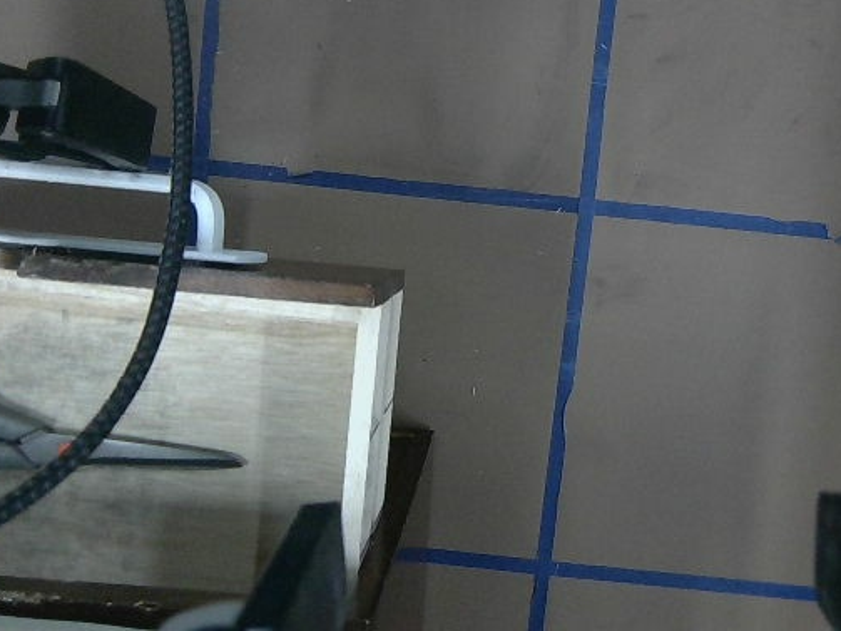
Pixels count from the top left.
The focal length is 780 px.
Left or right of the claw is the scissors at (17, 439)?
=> left
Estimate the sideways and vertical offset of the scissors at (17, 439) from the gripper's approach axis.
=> Left 25.6 centimeters, then down 6.5 centimeters
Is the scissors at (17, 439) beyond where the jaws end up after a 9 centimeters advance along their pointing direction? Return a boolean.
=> True
